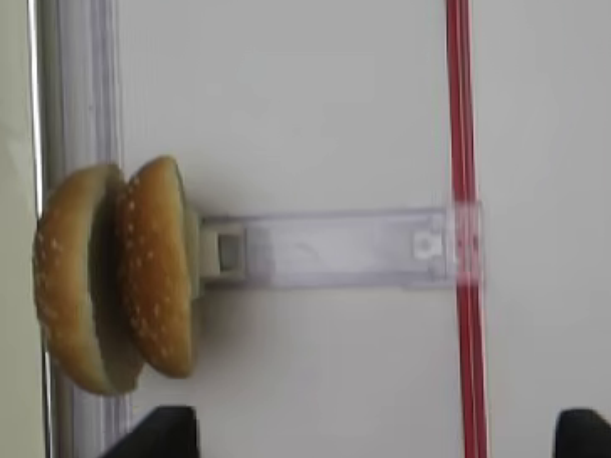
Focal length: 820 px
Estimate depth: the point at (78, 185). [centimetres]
31.3 centimetres
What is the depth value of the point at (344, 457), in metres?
0.367 metres
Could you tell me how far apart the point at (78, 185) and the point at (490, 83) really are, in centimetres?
18.2 centimetres
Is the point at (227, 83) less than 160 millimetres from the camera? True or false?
False
